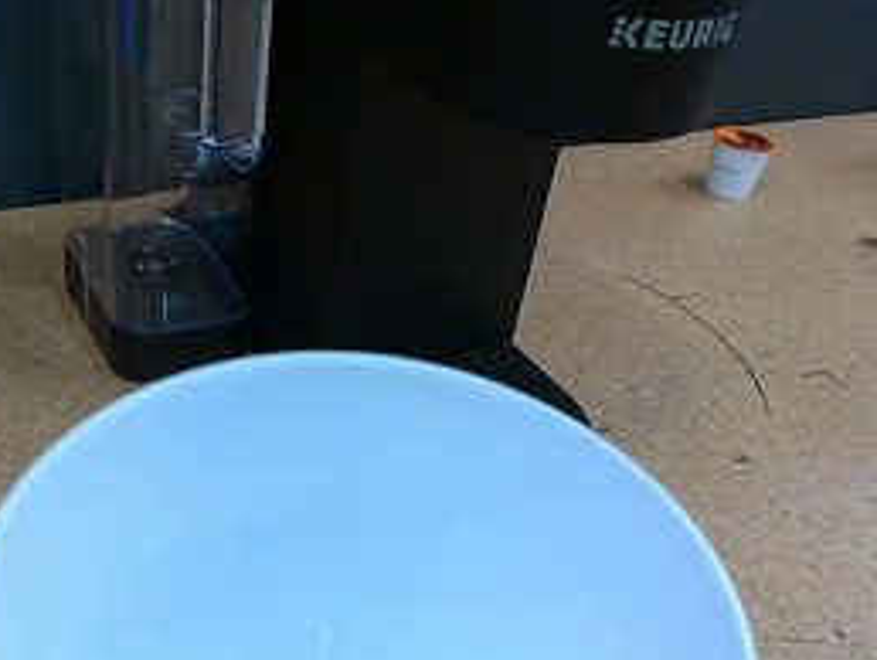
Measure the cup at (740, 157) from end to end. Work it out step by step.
Physical size ~ 5.2 cm
Endpoints: (733, 195), (746, 131)
Size in pixels = sqrt((746 - 733)**2 + (195 - 131)**2) = 65 px
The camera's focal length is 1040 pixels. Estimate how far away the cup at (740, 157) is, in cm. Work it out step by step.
Depth = focal length * physical size / size in pixels = 1040 * 5.2 / 65 = 83.2 cm
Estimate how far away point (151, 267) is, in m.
0.51
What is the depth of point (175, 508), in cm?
12.5
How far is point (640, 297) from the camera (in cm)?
68.5
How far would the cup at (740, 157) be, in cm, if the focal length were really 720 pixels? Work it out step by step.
Depth = focal length * physical size / size in pixels = 720 * 5.2 / 65 = 57.6 cm
